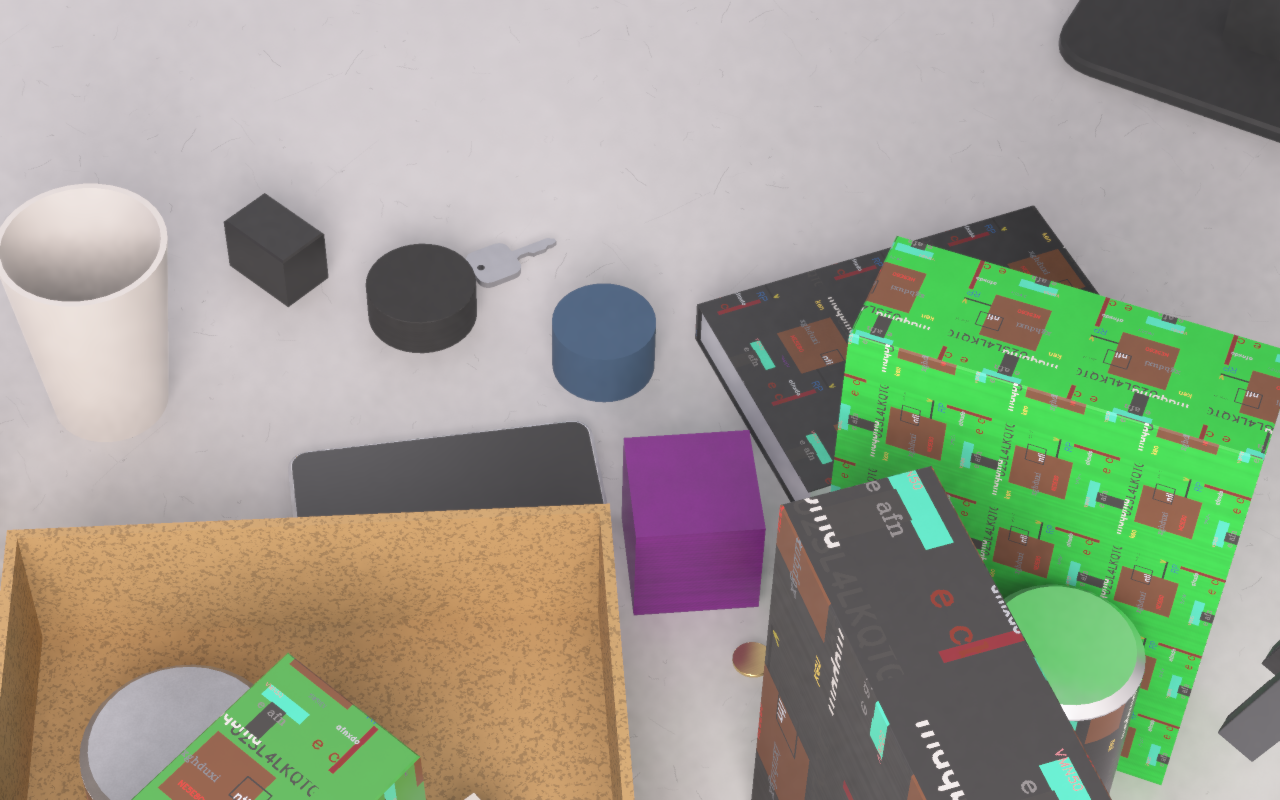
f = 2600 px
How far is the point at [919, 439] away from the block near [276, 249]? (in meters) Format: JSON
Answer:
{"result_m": 0.40}
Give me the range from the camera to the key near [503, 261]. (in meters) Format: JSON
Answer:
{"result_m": 1.33}
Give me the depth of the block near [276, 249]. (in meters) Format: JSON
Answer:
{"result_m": 1.29}
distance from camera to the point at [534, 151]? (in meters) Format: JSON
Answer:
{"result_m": 1.39}
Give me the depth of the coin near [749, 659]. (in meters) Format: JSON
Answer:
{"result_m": 1.17}
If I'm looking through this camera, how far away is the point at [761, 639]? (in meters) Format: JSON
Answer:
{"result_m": 1.18}
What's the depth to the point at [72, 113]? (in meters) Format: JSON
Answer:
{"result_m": 1.40}
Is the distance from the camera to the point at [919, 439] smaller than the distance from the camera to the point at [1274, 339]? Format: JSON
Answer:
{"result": true}
